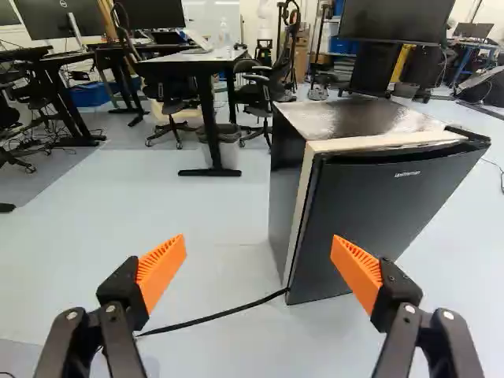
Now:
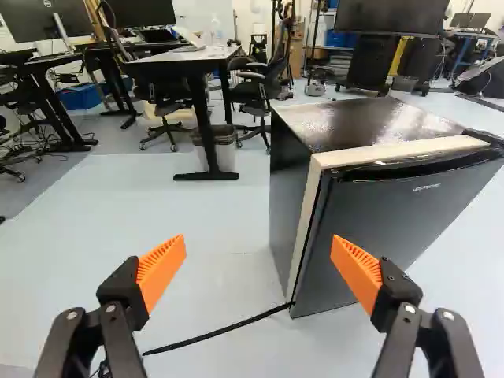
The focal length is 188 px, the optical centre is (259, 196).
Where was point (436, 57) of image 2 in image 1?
[438, 65]
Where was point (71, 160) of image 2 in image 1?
[79, 154]
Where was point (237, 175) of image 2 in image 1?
[239, 172]
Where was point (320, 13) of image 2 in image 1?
[325, 20]
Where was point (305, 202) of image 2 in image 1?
[301, 188]
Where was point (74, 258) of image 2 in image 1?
[81, 245]
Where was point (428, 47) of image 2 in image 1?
[430, 55]
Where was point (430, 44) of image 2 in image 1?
[432, 52]
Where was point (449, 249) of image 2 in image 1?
[442, 247]
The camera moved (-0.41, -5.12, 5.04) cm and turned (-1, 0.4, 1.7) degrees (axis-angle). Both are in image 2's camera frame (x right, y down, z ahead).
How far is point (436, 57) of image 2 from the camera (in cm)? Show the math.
In image 1: (438, 65)
Lens distortion: too large to triangulate
Depth: about 332.1 cm
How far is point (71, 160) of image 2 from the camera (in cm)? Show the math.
In image 1: (79, 154)
Lens distortion: small
Corrected for the turn = (79, 154) rotated by (1, -0.4, -1.7) degrees = (75, 156)
Parallax in x = 75 - 71 = 4 px, too small to triangulate
Depth: about 198.9 cm
